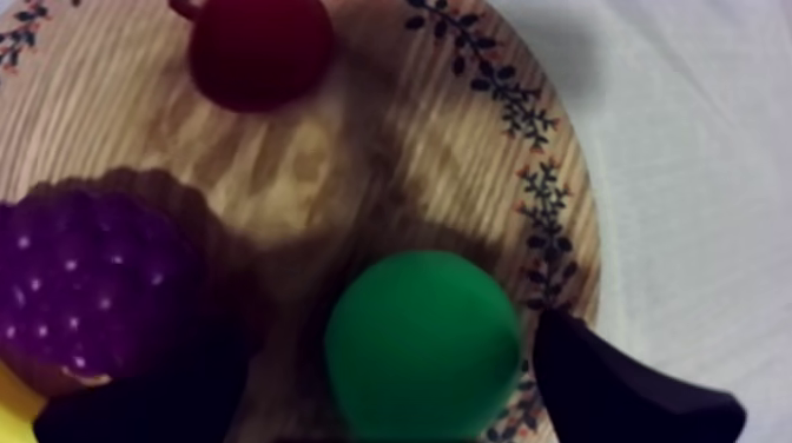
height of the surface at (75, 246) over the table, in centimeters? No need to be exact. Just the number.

3

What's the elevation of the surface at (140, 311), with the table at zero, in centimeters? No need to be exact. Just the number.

3

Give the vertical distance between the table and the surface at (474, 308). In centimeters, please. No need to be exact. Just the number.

3

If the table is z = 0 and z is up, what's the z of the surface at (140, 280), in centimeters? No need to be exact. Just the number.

3

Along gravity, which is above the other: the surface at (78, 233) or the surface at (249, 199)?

surface at (78, 233)

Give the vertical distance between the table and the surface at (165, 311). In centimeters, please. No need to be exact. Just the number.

3

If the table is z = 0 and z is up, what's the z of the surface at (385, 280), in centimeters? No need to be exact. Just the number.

3

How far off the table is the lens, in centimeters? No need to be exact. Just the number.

15

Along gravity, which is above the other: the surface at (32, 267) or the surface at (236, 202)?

surface at (32, 267)

